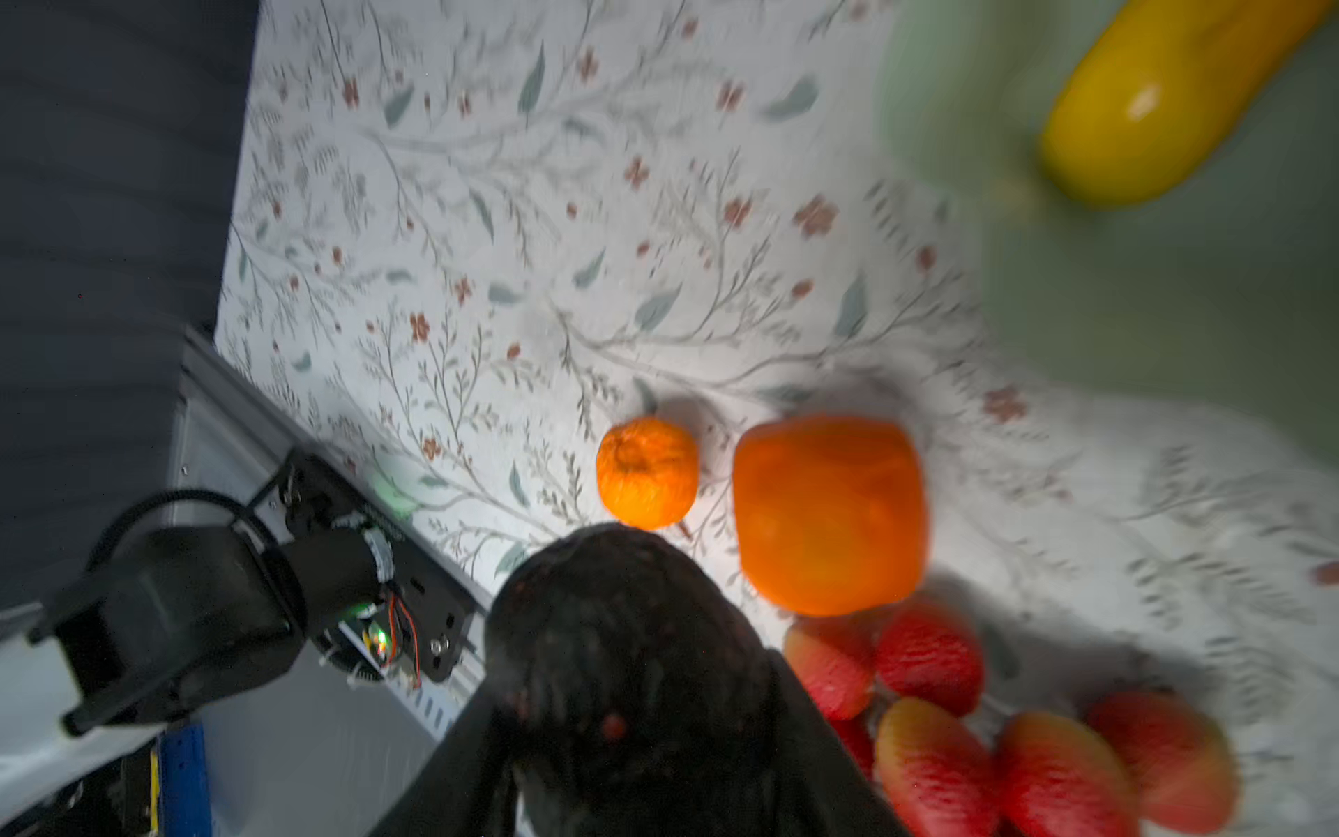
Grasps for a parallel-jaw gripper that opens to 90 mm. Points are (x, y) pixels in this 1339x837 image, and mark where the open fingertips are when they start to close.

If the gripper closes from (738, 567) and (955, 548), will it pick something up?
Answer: Yes

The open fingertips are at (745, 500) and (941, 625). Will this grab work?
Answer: No

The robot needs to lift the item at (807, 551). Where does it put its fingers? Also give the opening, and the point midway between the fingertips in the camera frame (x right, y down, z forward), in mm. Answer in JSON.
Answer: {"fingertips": [[722, 508], [962, 503]], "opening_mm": 86, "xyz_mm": [71, 36, 181]}

